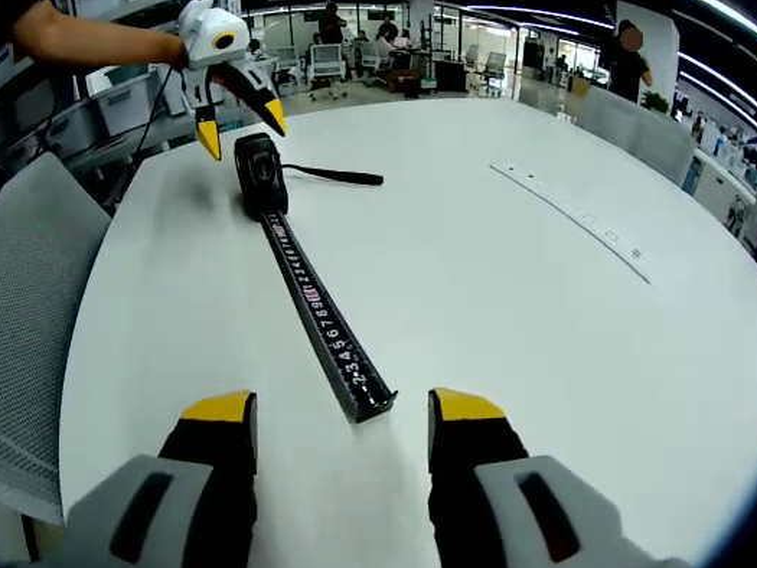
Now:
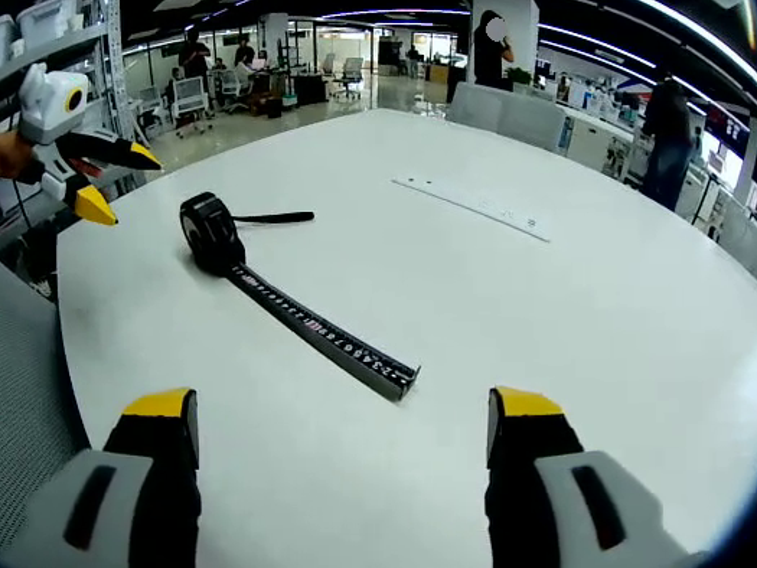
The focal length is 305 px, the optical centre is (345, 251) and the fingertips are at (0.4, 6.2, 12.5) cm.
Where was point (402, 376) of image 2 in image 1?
[373, 394]
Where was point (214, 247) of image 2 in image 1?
[253, 189]
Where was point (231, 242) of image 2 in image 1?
[274, 188]
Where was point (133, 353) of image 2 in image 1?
[149, 278]
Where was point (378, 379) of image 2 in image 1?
[343, 385]
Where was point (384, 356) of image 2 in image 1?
[366, 360]
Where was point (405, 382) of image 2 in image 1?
[372, 405]
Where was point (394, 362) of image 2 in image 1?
[373, 372]
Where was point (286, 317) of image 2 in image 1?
[290, 278]
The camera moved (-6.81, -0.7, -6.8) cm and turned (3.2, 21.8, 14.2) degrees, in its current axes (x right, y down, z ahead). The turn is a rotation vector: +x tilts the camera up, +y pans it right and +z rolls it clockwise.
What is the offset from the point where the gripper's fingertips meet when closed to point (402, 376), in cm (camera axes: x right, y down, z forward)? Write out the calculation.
In image 1: (373, 394)
Lens distortion: small
With the camera's turn undone = (373, 394) rotated by (-3.2, -21.8, -14.2) degrees = (294, 421)
Disparity in x = 294 - 402 = -108 px
Pixels from centre = 294 - 345 = -51 px
Depth = (focal length × move right - pixels from centre × move ahead) / disparity = (305 × (-6.81) - (-51) × (-6.8)) / (-108) = (-2077.05 - 346.8) / (-108) = -2423.85 / (-108) = 22.4 cm
Right of the camera ≈ 4.6 cm
Down from the camera ≈ 10.0 cm
From the fingertips = (right, down, depth) - fingertips = (4.6, 10.0, 22.4) - (0.4, 6.2, 12.5) = (4.2, 3.8, 9.9) cm
Between the fingers? no
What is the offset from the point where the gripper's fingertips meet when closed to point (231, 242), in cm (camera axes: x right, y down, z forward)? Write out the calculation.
In image 1: (274, 188)
Lens distortion: small
With the camera's turn undone = (274, 188) rotated by (-3.2, -21.8, -14.2) degrees = (120, 234)
Disparity in x = 120 - 231 = -111 px
Pixels from centre = 120 - 345 = -225 px
Depth = (focal length × move right - pixels from centre × move ahead) / disparity = (305 × (-6.81) - (-225) × (-6.8)) / (-111) = (-2077.05 - 1530) / (-111) = -3607.05 / (-111) = 32.5 cm
Right of the camera ≈ -12.8 cm
Down from the camera ≈ -0.9 cm
From the fingertips = (right, down, depth) - fingertips = (-12.8, -0.9, 32.5) - (0.4, 6.2, 12.5) = (-13.2, -7.1, 20.0) cm
Between the fingers? no
